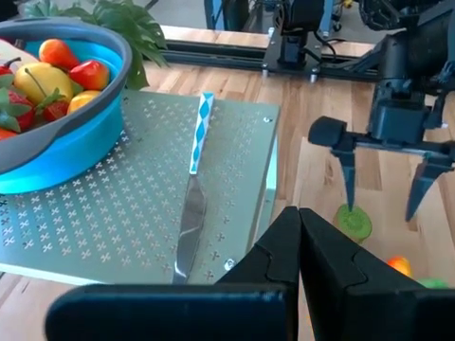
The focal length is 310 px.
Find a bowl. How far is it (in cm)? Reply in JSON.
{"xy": [23, 164], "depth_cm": 18.3}
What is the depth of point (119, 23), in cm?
37.6
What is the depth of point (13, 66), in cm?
27.0
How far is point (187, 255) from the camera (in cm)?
22.5
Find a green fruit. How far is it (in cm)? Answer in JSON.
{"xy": [354, 221], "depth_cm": 39.2}
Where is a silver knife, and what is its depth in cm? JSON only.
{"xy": [195, 203], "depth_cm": 25.7}
